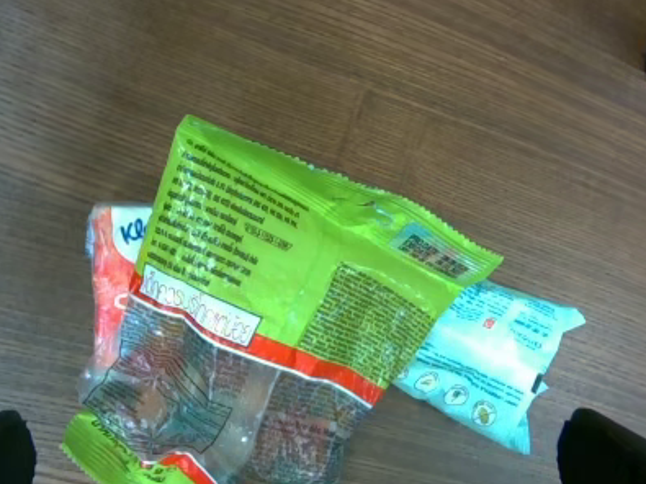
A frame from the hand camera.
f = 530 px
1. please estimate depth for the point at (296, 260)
0.207 m.
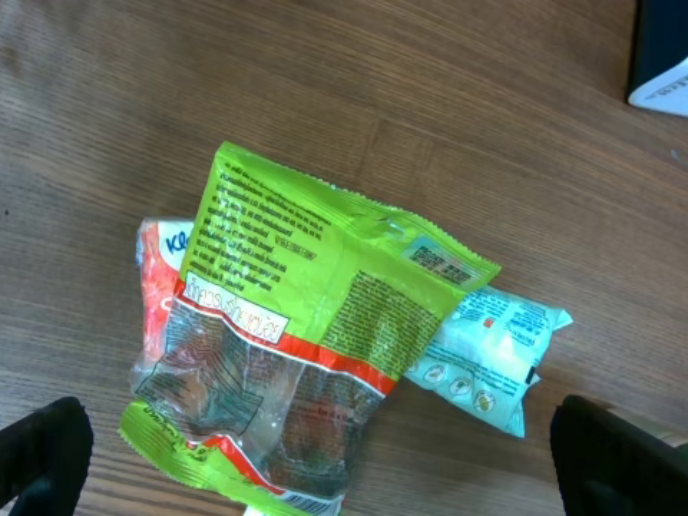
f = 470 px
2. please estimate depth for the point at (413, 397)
0.283 m.
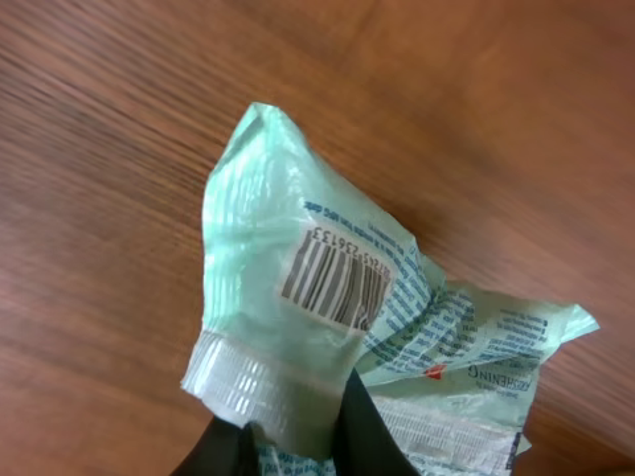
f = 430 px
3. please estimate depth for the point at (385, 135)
0.150 m.
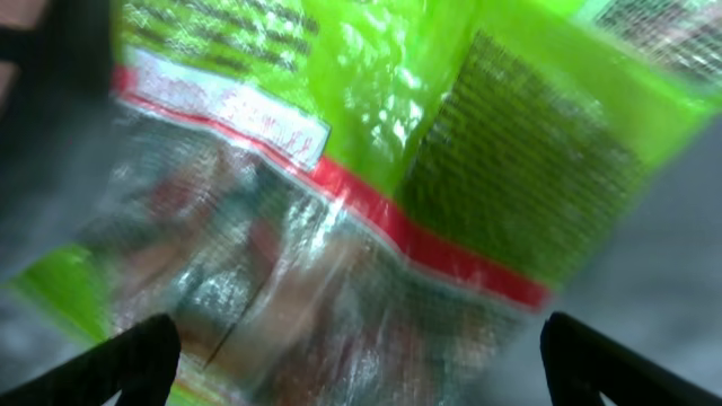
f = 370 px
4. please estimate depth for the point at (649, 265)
0.106 m.
